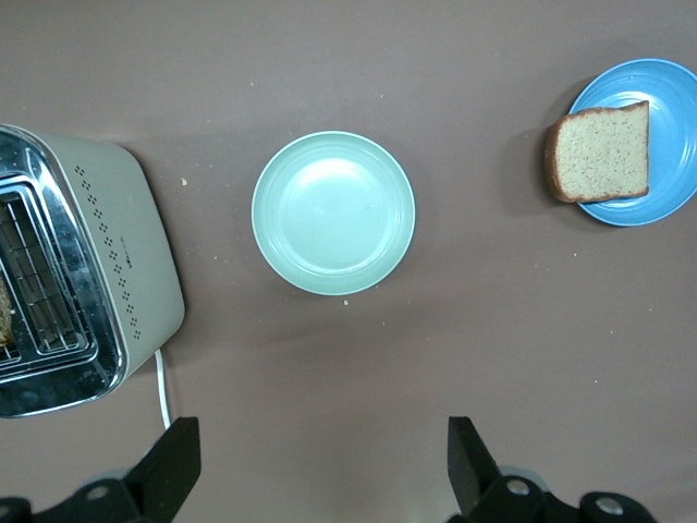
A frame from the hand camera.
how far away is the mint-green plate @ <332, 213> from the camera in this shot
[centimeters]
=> The depth is 53.0 cm.
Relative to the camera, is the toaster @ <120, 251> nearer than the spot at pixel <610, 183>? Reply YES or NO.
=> YES
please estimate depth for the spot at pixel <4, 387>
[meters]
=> 0.370 m from the camera.
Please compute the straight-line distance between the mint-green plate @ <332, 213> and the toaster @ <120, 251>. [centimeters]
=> Around 24.2 cm.
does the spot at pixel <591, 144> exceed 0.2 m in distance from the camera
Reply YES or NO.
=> YES
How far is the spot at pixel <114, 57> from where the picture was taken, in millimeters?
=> Maybe 488 mm.
